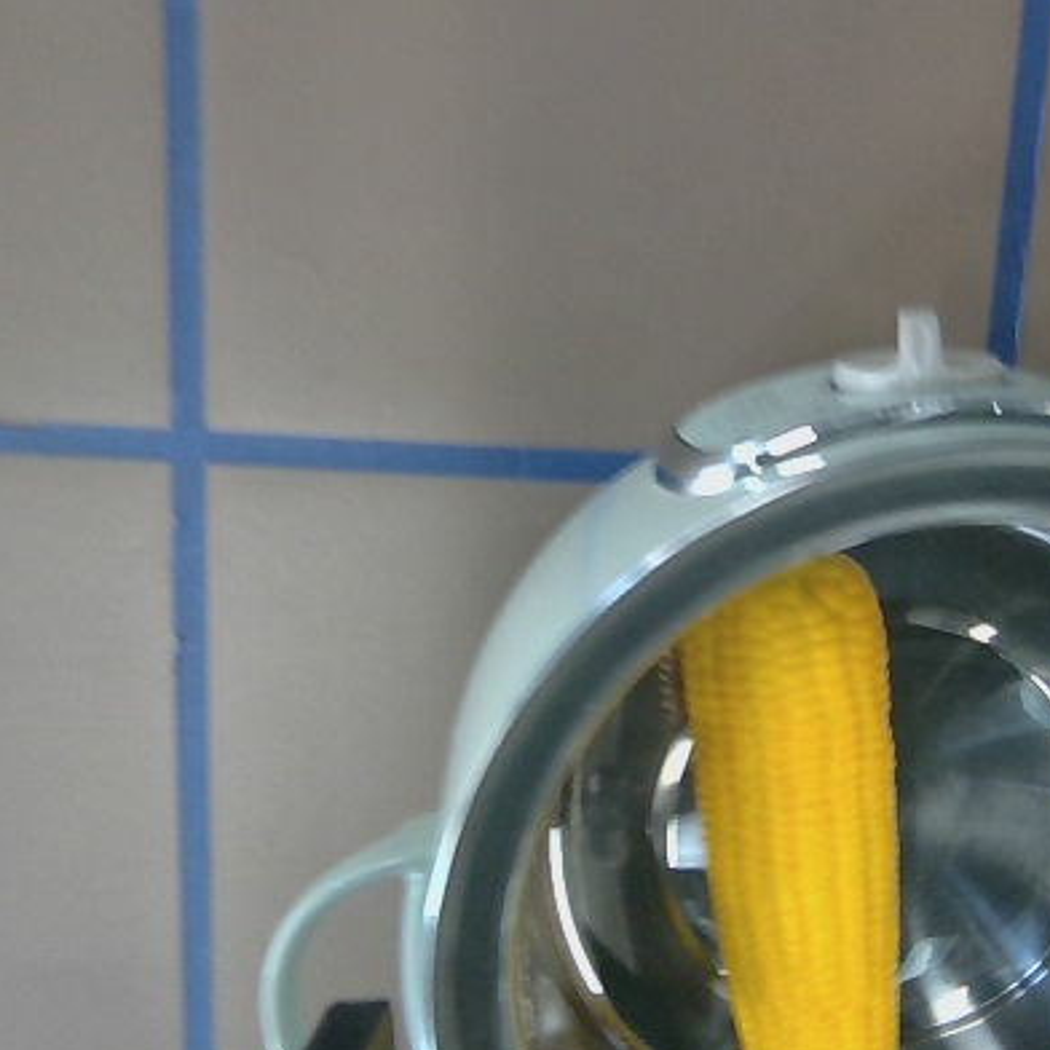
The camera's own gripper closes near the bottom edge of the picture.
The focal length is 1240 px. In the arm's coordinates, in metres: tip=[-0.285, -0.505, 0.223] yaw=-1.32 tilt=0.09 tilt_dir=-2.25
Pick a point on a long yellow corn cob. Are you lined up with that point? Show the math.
Long yellow corn cob: at (786, 673)
Going straight down, the gripper lands at: (684, 710)
Gap right in the picture: about 0.023 m
Gap up in the picture: about 0.011 m
Picture right, in the arm's axes = (cos(yaw), sin(yaw)) = (cos(-1.32), sin(-1.32)) = (0.248, -0.969)
Picture up, in the arm's axes = (-sin(yaw), cos(yaw)) = (0.969, 0.248)
Move = gap right * picture right + gap up * picture up = 0.023 * (0.248, -0.969) + 0.011 * (0.969, 0.248) = (0.016, -0.020) m
Target = tip + move = (-0.285, -0.505) + (0.016, -0.020) = (-0.269, -0.525) m
Length of the move = sqrt(0.016^2 + (-0.020)^2) = 0.026 m
Lined up (within 0.02 m)? 0.026 >= 0.02, so no
